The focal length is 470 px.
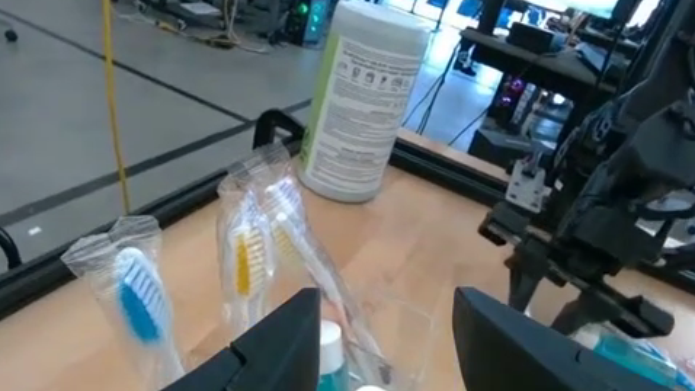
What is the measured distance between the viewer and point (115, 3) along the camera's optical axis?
173.95 inches

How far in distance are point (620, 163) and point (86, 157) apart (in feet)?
7.189

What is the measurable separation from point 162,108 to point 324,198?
8.146ft

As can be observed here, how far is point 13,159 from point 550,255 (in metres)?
2.189

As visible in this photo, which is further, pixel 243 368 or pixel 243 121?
pixel 243 121

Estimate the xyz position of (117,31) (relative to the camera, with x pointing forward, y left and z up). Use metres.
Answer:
(3.787, 1.842, 1.309)

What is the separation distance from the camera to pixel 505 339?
78 millimetres

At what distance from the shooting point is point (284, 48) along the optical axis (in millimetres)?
4729

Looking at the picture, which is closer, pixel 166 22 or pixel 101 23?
pixel 101 23

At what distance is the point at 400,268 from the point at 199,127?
2391 mm

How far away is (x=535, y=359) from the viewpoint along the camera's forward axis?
0.069 m

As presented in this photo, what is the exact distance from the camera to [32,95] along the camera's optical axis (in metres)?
2.471

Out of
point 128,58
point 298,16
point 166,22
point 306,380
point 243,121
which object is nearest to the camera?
point 306,380

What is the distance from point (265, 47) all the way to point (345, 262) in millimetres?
4382

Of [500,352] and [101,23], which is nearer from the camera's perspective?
[500,352]

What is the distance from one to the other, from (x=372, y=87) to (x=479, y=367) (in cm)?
43.9

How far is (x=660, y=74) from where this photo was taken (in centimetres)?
45.4

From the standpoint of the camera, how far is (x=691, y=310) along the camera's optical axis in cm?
56.5

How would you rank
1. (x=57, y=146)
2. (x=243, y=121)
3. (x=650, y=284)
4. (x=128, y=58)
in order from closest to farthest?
(x=650, y=284) → (x=57, y=146) → (x=243, y=121) → (x=128, y=58)

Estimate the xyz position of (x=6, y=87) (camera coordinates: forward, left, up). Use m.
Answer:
(2.457, 1.790, 0.564)

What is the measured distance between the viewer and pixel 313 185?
22.39 inches

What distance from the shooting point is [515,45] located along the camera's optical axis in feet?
3.825

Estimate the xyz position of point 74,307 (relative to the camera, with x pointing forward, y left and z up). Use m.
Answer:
(0.332, 0.197, -0.081)
